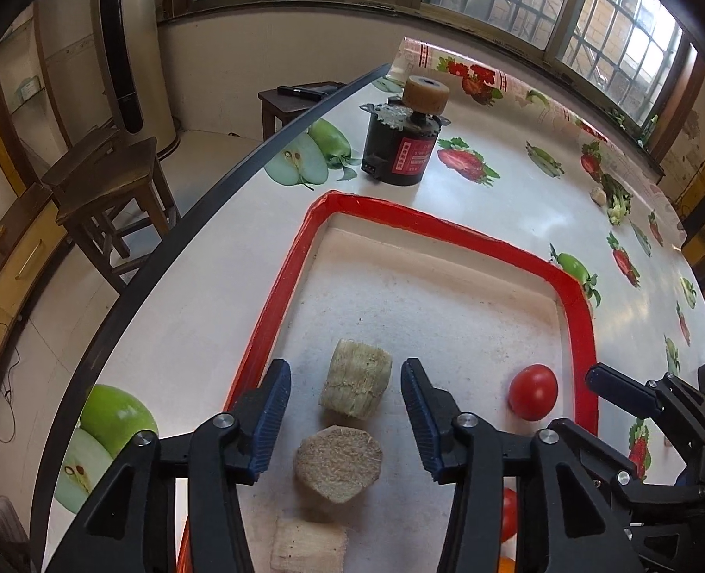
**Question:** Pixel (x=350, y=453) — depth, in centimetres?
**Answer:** Depth: 9.9cm.

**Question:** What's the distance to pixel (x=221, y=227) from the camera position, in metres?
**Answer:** The depth is 0.155m.

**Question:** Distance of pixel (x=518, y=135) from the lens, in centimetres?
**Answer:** Roughly 36.7cm.

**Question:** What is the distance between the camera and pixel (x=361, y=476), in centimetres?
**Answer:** 9.3cm from the camera.

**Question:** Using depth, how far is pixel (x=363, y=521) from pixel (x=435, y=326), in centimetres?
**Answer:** approx 11.7cm

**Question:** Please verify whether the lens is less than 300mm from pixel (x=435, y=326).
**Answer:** yes

